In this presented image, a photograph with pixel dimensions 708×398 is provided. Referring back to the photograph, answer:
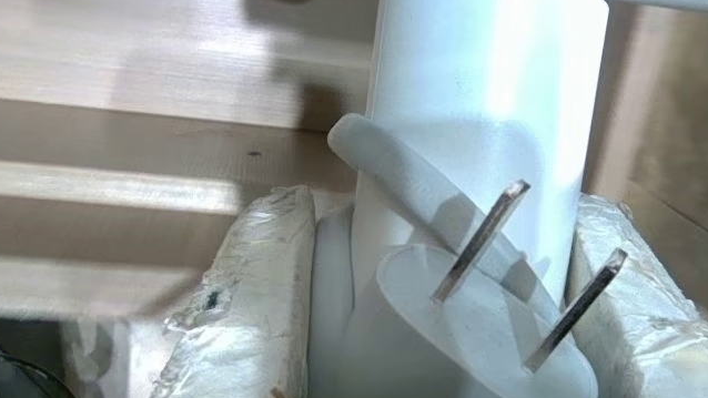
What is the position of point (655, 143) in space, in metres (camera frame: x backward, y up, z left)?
(-0.538, 0.042, -0.229)

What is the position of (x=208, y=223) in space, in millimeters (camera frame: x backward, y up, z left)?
(-356, -13, 72)

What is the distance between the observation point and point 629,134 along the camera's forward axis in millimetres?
575

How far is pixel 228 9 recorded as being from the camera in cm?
43.6

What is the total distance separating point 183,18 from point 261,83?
0.059 metres

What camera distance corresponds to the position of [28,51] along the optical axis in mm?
434

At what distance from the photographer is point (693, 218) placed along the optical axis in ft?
1.559

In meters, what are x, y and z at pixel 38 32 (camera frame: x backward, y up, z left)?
(-0.431, 0.097, 0.185)

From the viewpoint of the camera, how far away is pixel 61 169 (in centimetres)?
36.8

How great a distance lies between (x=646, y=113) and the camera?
555mm

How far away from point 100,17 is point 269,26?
0.098 m

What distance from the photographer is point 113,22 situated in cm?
43.3

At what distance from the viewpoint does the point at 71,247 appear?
32.2cm

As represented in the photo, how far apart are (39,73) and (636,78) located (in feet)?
1.401

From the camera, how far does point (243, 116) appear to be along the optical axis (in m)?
0.457
